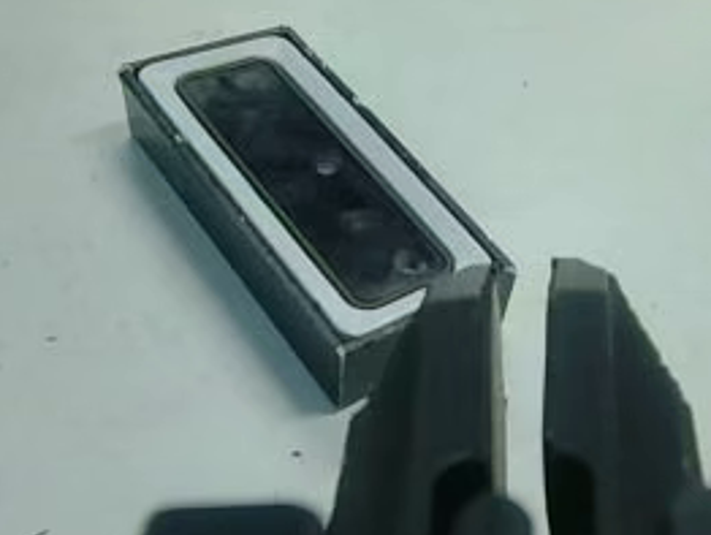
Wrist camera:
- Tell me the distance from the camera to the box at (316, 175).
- Around 20.2 centimetres.
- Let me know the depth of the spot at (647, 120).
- About 25.9 centimetres from the camera.
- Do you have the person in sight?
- no
